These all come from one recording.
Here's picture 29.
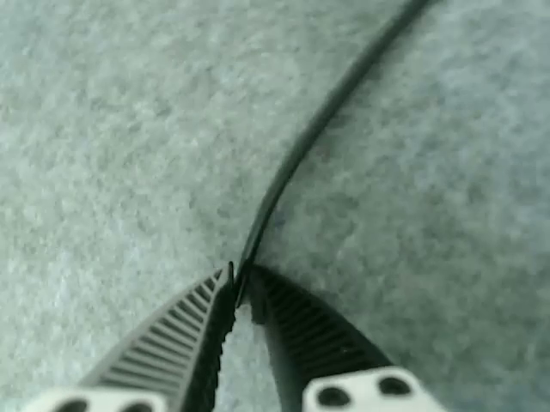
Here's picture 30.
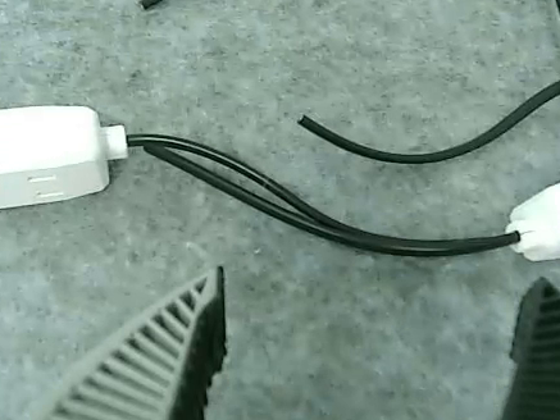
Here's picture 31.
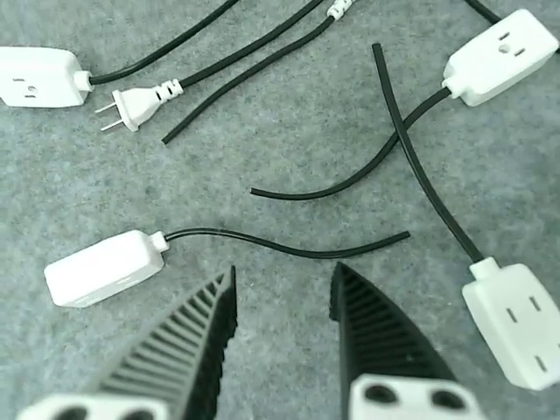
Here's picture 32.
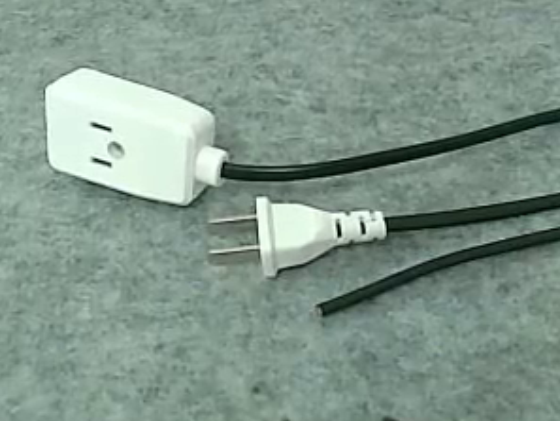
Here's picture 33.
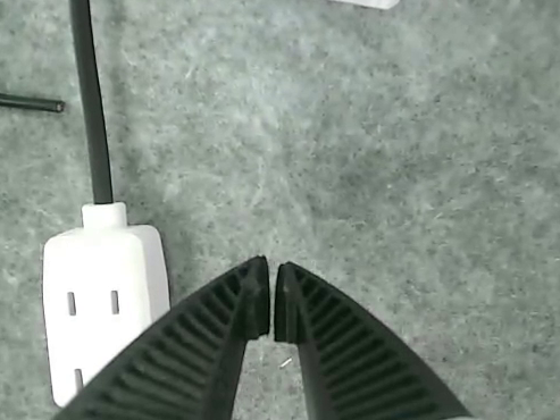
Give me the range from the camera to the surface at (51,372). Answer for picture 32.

around 240 millimetres

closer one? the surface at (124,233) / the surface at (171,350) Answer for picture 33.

the surface at (171,350)

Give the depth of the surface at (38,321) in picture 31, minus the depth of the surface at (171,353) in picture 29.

129 millimetres

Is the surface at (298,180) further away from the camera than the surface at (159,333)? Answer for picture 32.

yes

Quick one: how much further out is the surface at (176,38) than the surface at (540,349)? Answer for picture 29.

around 33 millimetres

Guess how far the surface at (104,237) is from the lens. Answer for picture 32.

around 275 millimetres

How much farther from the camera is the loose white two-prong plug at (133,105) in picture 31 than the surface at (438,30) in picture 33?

86 millimetres

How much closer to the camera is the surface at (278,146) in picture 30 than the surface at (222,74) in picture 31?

39 millimetres

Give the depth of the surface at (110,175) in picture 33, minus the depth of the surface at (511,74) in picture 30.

-67 millimetres

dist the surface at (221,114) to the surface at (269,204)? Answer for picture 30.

around 41 millimetres

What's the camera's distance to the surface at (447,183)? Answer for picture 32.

around 284 millimetres

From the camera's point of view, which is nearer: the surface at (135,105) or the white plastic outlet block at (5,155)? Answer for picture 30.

the white plastic outlet block at (5,155)

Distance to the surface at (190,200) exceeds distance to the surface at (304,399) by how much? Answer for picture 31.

around 33 millimetres

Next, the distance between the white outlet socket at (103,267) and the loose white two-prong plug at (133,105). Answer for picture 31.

around 98 millimetres

